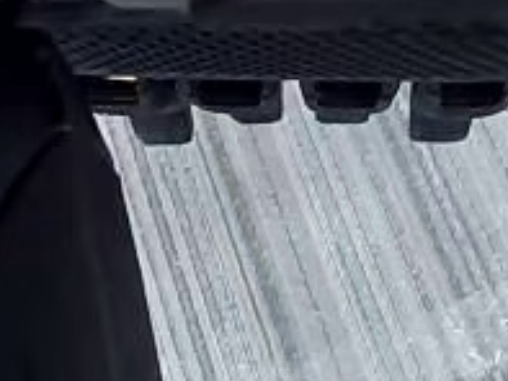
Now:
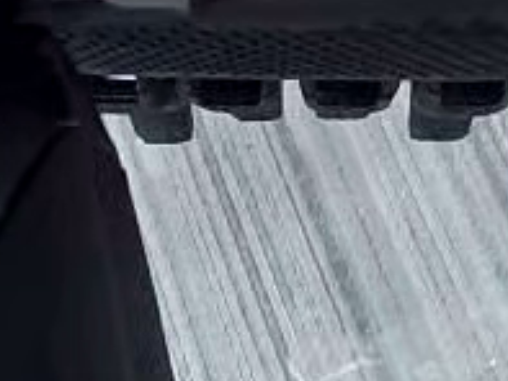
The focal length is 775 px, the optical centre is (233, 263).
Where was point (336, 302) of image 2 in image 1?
[265, 327]
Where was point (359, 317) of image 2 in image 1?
[287, 343]
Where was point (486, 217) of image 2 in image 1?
[413, 249]
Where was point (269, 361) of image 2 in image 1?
out of view
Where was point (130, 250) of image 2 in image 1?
on the gripper
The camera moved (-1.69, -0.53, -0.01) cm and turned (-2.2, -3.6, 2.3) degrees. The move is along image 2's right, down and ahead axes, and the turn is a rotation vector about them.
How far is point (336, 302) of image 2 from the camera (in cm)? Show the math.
Same point in image 1: (265, 327)
Lens distortion: small
Without the rotation = (265, 327) rotated by (2.2, 3.6, -2.3) degrees = (316, 295)
Disparity in x = 316 - 336 = -20 px
Pixels from centre = 316 - 233 = 83 px
Depth = (focal length × move right - pixels from centre × move ahead) / disparity = (775 × (-1.69) - 83 × (-0.01)) / (-20) = (-1309.75 - (-0.83)) / (-20) = -1308.92 / (-20) = 65.4 cm
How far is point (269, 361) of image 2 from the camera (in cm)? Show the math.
Same point in image 1: out of view, so can't triangulate
Estimated depth ≈ 65.6 cm
